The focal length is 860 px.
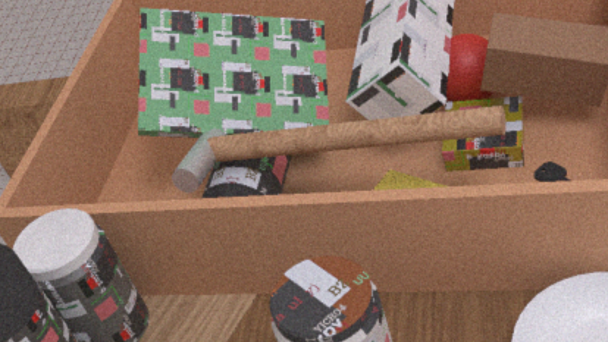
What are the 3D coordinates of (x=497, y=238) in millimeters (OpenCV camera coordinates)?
(161, 56, 717)

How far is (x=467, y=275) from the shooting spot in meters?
0.756

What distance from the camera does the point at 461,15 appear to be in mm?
1025

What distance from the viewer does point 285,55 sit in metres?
0.893

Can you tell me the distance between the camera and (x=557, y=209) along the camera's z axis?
68.1 centimetres

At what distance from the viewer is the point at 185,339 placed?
807 millimetres

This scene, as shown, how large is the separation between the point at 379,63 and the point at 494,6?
0.232 m

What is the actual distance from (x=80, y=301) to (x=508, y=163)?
1.417 feet

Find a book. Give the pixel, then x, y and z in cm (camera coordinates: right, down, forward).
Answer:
[229,74], at (-7.5, -9.8, 87.3)

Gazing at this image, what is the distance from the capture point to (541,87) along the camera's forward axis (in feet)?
2.790

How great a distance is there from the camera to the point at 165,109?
0.847 metres

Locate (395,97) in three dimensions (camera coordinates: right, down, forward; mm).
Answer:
(90, -72, 847)

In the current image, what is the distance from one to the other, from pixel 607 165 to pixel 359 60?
0.269 m

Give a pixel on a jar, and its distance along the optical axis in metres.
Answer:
(84, 282), 0.740 metres

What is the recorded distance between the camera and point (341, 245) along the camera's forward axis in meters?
0.757
